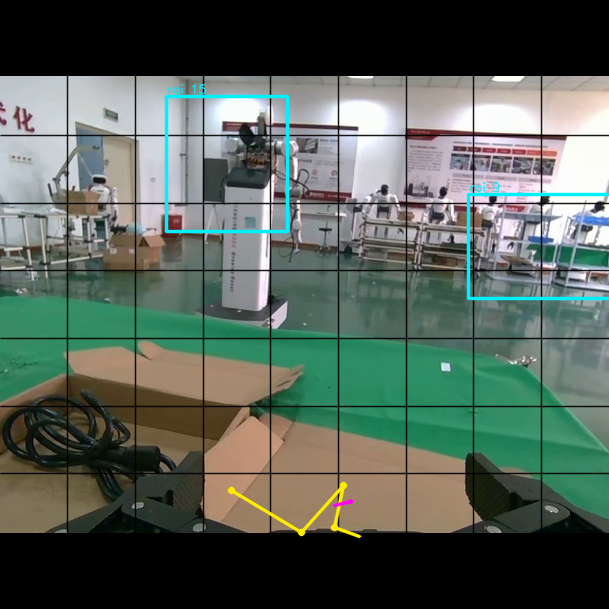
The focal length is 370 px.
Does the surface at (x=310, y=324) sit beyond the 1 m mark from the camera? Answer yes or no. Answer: yes
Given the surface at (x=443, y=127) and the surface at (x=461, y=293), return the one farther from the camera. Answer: surface at (x=443, y=127)
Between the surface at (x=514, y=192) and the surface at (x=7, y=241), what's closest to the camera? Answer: surface at (x=7, y=241)
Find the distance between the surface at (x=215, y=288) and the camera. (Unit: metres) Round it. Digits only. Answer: 4.3
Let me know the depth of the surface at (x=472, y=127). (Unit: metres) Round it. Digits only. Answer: 5.9
